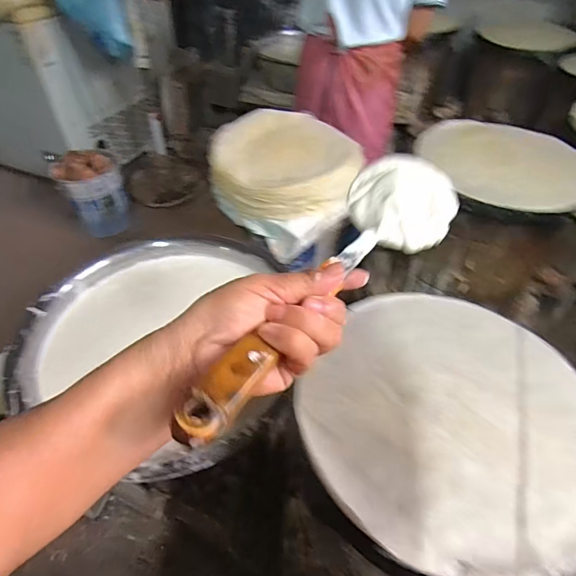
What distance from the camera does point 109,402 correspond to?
0.758 ft

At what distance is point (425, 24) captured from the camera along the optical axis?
116.2 centimetres

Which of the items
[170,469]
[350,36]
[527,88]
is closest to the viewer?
[170,469]

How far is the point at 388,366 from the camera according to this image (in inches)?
21.00

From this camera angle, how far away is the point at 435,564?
39.5cm

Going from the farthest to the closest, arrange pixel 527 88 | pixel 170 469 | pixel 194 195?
pixel 194 195, pixel 527 88, pixel 170 469

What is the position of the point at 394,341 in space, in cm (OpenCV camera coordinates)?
(14.6, 7.4, 55.6)

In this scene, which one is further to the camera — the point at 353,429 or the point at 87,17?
the point at 87,17

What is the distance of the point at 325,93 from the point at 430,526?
1191 mm

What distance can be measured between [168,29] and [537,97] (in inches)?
65.92

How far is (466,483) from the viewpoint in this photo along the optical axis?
17.15 inches

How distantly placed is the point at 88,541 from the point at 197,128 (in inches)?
78.72

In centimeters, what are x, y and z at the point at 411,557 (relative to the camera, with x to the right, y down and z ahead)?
(12.2, 26.8, 40.1)

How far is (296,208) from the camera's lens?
964 millimetres

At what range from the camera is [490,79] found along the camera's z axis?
5.179 ft

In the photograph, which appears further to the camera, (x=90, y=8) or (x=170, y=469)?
(x=90, y=8)

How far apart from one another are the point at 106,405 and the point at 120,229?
1.817 metres

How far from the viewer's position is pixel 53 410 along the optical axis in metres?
0.230

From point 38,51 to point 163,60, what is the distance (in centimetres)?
61.7

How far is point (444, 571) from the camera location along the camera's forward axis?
39.2cm

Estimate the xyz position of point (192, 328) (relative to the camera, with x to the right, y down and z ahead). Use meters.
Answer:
(-0.057, 0.024, 0.239)

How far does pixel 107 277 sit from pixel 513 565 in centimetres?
78.6

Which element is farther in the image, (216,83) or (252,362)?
(216,83)
